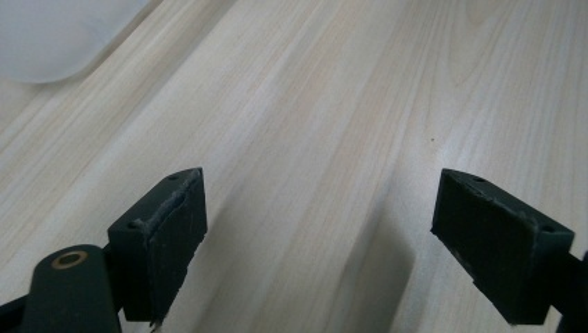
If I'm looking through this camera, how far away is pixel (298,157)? 12.5 centimeters
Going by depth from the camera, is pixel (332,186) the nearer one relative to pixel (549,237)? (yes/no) no
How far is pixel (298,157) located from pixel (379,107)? 4.5 centimeters
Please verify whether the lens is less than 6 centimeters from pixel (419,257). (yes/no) no
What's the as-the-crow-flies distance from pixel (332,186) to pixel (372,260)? 3.2 centimeters
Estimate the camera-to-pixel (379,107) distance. 13.6 centimeters
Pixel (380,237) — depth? 11.5 centimeters
